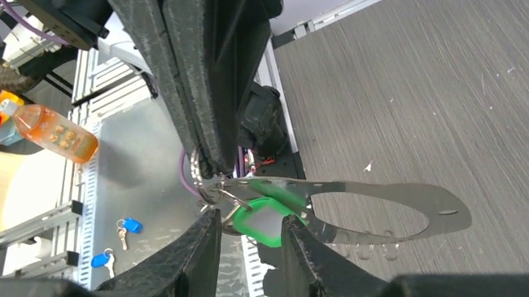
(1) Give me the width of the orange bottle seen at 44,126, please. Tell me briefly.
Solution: Looks like 76 mm.
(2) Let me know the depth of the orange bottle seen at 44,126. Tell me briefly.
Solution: Approximately 715 mm.
